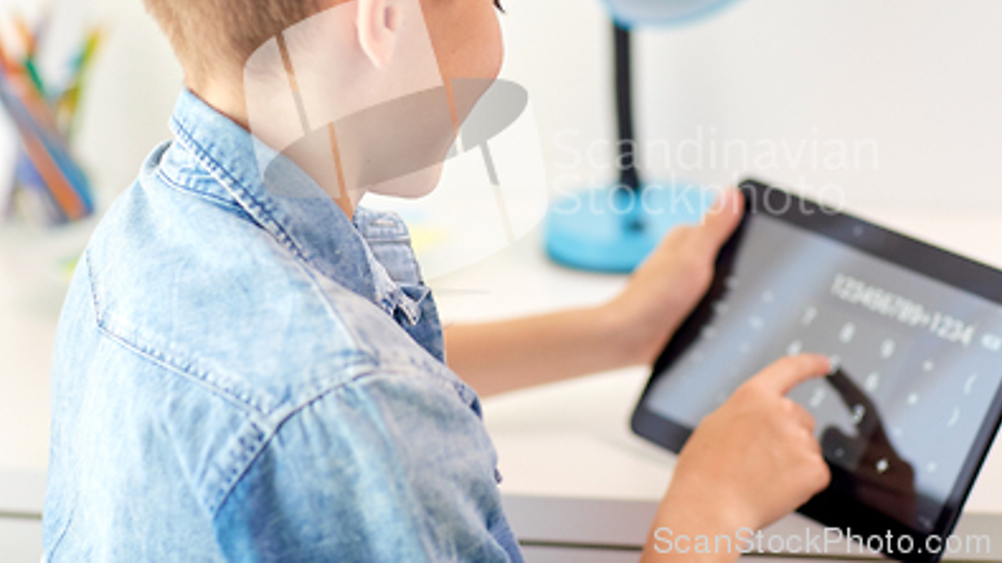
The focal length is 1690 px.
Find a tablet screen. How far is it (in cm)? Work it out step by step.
Location: (873, 353)
Endpoints: (716, 303), (985, 414)
Size in pixels = √((985 − 716)² + (414 − 303)²) = 291 px
True size ≈ 17.6 cm
Distance = focal length × true size ÷ size in pixels = 1690 × 17.6 ÷ 291 = 102.2 cm
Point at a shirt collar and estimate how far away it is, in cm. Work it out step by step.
Location: (285, 204)
Endpoints: (173, 115), (419, 310)
Size in pixels = √((419 − 173)² + (310 − 115)²) = 314 px
True size ≈ 15.7 cm
Distance = focal length × true size ÷ size in pixels = 1690 × 15.7 ÷ 314 = 84.5 cm
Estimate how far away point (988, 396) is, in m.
0.97
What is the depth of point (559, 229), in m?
1.32
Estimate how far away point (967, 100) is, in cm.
134.2
